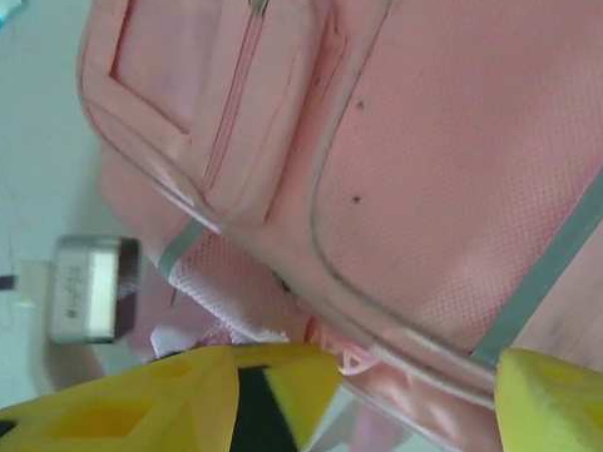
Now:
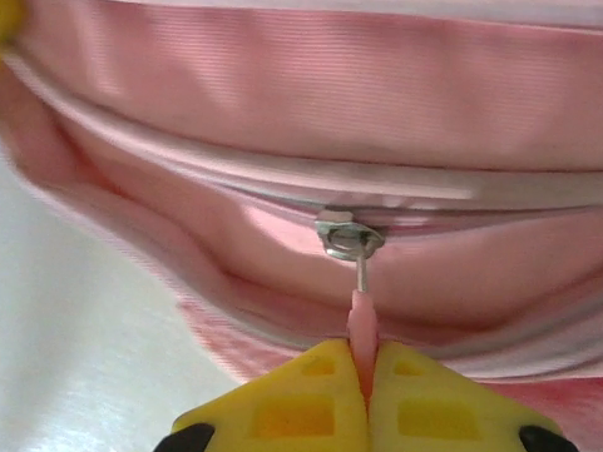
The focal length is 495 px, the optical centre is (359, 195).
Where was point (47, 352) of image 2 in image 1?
out of view
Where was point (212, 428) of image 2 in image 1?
on the gripper
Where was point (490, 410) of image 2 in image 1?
on the gripper
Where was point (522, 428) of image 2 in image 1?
on the gripper
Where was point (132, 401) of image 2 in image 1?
out of view
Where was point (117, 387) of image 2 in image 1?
out of view
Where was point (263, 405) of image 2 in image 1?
on the gripper
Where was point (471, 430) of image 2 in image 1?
on the gripper
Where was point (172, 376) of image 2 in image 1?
out of view
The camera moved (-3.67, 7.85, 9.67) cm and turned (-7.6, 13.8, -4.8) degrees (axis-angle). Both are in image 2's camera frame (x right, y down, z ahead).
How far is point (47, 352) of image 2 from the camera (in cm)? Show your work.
In image 1: out of view, so can't triangulate
Depth by eye ≈ 22.3 cm
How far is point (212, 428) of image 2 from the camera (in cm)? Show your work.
In image 1: it moves with the camera, so can't triangulate
Depth by eye ≈ 6.3 cm
